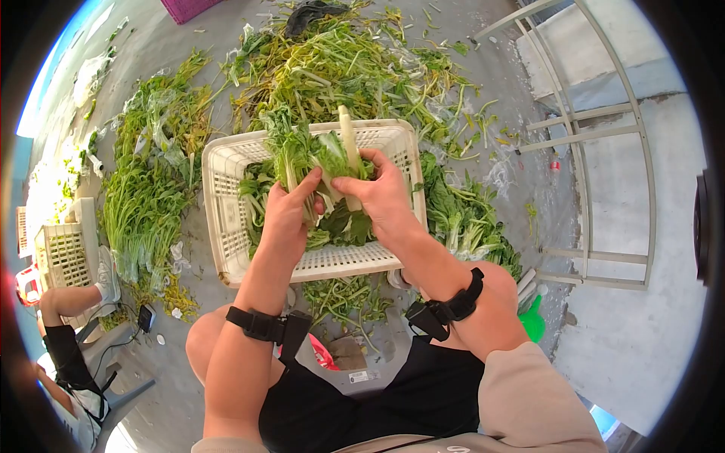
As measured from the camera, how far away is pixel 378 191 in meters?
0.282

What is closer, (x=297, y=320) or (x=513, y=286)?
(x=297, y=320)

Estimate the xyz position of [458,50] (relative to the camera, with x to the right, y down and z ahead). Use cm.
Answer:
(51.7, -92.6, 86.5)

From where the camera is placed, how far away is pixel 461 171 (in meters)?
0.909

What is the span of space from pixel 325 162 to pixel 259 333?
24.8cm

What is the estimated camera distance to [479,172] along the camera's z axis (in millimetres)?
919

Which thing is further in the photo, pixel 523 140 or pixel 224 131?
pixel 523 140

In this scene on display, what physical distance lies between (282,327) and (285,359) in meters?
0.051

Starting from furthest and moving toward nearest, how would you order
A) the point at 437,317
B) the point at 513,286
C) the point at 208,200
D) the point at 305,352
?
the point at 305,352 → the point at 208,200 → the point at 513,286 → the point at 437,317

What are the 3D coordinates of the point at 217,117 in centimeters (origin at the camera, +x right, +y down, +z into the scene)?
(-55.4, -43.2, 70.6)

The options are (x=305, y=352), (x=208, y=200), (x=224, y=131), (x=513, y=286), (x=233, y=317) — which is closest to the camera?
(x=233, y=317)

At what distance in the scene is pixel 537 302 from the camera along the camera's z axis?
0.978m

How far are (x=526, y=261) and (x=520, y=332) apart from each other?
1003 millimetres

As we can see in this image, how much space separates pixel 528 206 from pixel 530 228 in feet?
0.402

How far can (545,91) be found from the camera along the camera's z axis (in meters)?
0.852

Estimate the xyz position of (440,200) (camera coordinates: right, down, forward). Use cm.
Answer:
(28.8, -9.8, 79.3)

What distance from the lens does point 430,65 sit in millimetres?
835

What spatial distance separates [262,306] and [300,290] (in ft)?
1.927

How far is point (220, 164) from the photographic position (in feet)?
1.744

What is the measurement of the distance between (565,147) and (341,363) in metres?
1.874

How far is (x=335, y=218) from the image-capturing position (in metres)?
0.345

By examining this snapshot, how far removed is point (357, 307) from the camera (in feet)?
2.819

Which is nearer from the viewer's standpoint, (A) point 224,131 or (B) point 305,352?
(B) point 305,352
